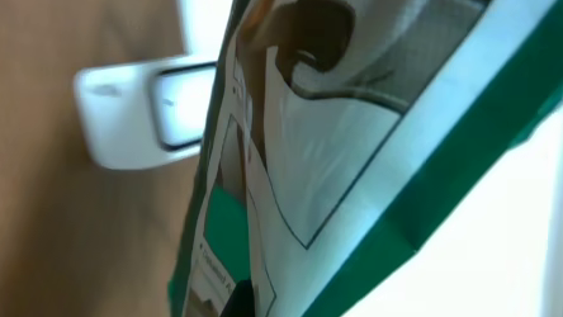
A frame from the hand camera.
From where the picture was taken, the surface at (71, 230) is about 34.5 centimetres away.
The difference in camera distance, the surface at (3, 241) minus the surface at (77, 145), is -5.1 centimetres.
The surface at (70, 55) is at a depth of 33.6 centimetres.
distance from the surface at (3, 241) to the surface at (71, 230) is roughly 5.7 centimetres
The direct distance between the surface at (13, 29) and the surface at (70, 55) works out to 4.8 centimetres.
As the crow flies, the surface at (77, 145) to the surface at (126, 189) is 6.9 centimetres.
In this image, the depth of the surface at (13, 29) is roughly 29.4 centimetres.
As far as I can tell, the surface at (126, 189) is 39.5 centimetres from the camera.
